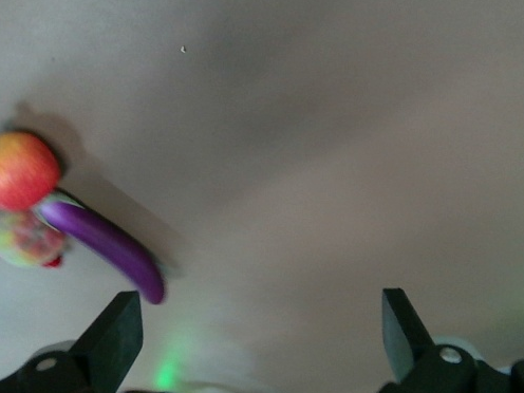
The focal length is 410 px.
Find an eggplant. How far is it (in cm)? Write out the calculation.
Pixel: (107, 247)
Endpoints: (100, 255), (120, 229)
Size in pixels = √((120 − 100)² + (255 − 229)²) = 33 px
Actual size ≈ 3.8 cm
Distance = focal length × actual size / size in pixels = 410 × 3.8 / 33 = 47.2 cm
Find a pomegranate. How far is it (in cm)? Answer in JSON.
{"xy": [12, 170], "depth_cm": 37.6}
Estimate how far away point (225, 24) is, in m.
0.323
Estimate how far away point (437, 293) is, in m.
0.544
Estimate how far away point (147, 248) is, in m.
0.536
